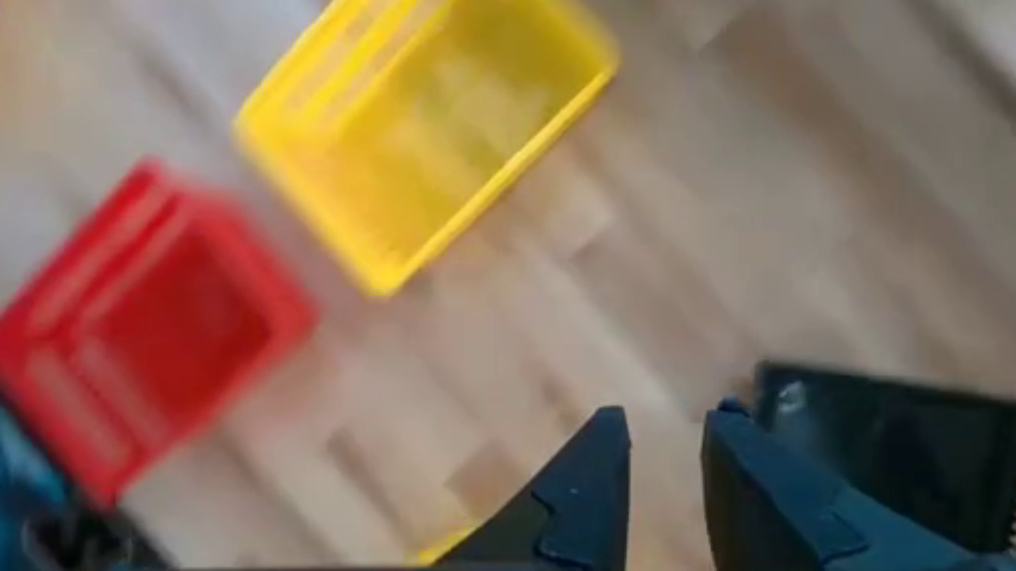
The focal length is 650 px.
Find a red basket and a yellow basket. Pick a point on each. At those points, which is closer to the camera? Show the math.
Red basket: at (162, 308), depth ≈ 38.1 cm
Yellow basket: at (450, 62), depth ≈ 34.3 cm
Compare the depths: 34.3 < 38.1
Closer to the camera: yellow basket
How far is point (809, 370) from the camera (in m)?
0.337
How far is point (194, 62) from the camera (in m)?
0.363
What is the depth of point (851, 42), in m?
0.315
